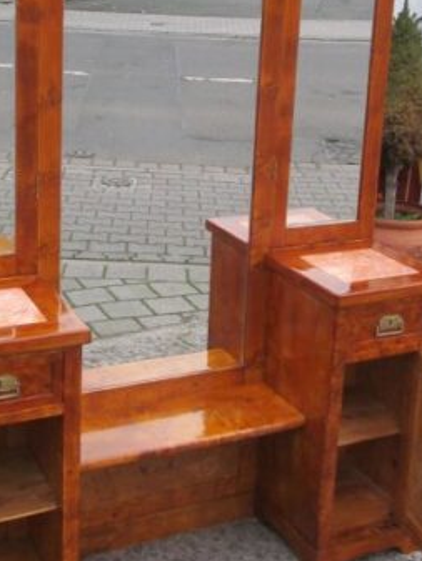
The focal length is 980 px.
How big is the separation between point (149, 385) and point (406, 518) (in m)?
0.97

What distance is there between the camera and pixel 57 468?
2845 mm

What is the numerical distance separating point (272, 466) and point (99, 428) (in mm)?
713

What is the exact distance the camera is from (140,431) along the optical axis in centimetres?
317

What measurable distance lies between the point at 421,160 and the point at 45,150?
318cm

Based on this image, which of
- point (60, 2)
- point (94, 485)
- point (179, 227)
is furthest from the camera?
point (179, 227)

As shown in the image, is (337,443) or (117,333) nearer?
(337,443)

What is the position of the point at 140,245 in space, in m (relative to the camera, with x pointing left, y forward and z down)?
(0.43, 5.95, -0.21)

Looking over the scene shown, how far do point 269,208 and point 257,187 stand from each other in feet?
0.30

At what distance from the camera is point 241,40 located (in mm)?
3249

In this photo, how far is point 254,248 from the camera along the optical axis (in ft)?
11.2

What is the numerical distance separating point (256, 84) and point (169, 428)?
3.83ft

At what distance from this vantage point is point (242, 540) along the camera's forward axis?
3555mm

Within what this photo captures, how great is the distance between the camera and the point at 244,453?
360 centimetres

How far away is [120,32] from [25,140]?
1.88 ft

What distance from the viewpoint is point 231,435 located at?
321 centimetres

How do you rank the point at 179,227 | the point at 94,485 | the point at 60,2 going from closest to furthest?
1. the point at 60,2
2. the point at 94,485
3. the point at 179,227

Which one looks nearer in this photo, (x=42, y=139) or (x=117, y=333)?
(x=42, y=139)

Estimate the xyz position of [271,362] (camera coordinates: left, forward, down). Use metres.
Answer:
(-0.21, 3.51, 0.29)

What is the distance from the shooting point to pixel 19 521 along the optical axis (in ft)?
10.5

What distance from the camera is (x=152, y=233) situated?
5.69 meters

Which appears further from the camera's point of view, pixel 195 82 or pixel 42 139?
pixel 195 82

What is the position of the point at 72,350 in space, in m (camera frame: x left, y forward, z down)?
(0.38, 2.69, 0.19)
